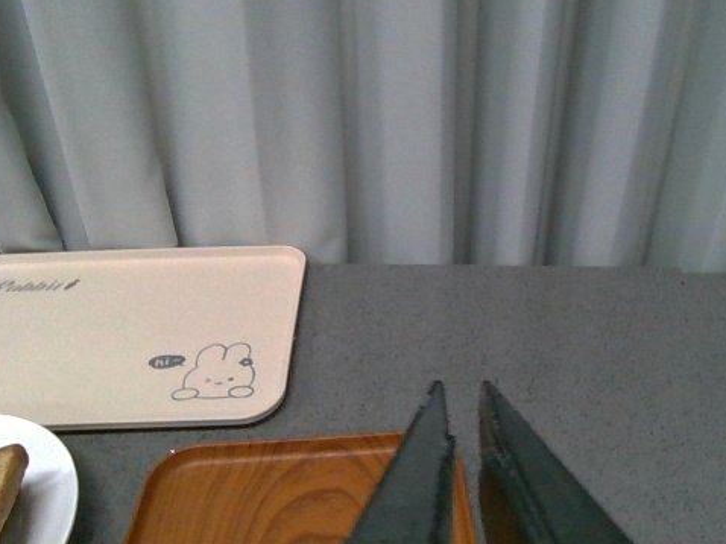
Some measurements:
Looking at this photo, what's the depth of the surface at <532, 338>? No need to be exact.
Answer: 0.57 meters
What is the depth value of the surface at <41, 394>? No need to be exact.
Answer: 0.53 meters
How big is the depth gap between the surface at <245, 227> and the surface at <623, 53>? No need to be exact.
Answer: 0.12 meters
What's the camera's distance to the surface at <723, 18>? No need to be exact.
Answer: 0.56 meters
